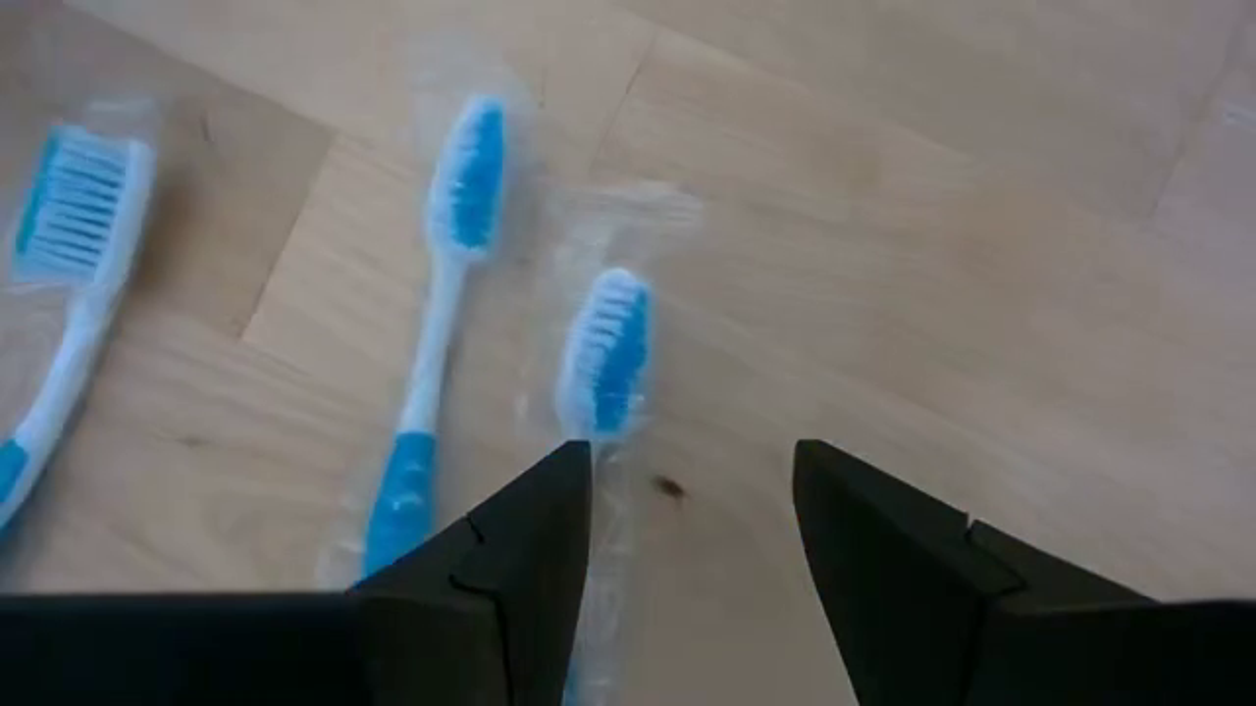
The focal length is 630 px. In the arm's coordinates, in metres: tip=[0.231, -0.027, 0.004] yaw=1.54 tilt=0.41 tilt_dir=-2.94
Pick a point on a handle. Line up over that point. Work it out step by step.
Handle: pixel (399, 526)
Going straight down, the gripper lands at: (692, 453)
Gap right in the image: about -0.056 m
Gap up in the image: about -0.015 m
Image right, in the arm's axes = (cos(yaw), sin(yaw)) = (cos(1.54), sin(1.54)) = (0.031, 1.000)
Image up, in the arm's axes = (-sin(yaw), cos(yaw)) = (-1.000, 0.031)
Move = gap right * image right + gap up * image up = -0.056 * (0.031, 1.000) + (-0.015) * (-1.000, 0.031) = (0.013, -0.056) m
Target = tip + move = (0.231, -0.027) + (0.013, -0.056) = (0.244, -0.083) m
Distance to move = sqrt(0.013^2 + (-0.056)^2) = 0.057 m
Lined up to begin with (within 0.02 m)? 0.057 >= 0.02, so no
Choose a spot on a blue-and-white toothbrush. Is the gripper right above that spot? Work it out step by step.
Blue-and-white toothbrush: pixel (603, 373)
Going straight down, the gripper lands at: (692, 453)
Gap right in the image: about -0.016 m
Gap up in the image: about 0.015 m
Image right, in the arm's axes = (cos(yaw), sin(yaw)) = (cos(1.54), sin(1.54)) = (0.031, 1.000)
Image up, in the arm's axes = (-sin(yaw), cos(yaw)) = (-1.000, 0.031)
Move = gap right * image right + gap up * image up = -0.016 * (0.031, 1.000) + 0.015 * (-1.000, 0.031) = (-0.015, -0.016) m
Target = tip + move = (0.231, -0.027) + (-0.015, -0.016) = (0.216, -0.043) m
Distance to move = sqrt((-0.015)^2 + (-0.016)^2) = 0.022 m
Lined up (within 0.02 m)? 0.022 >= 0.02, so no
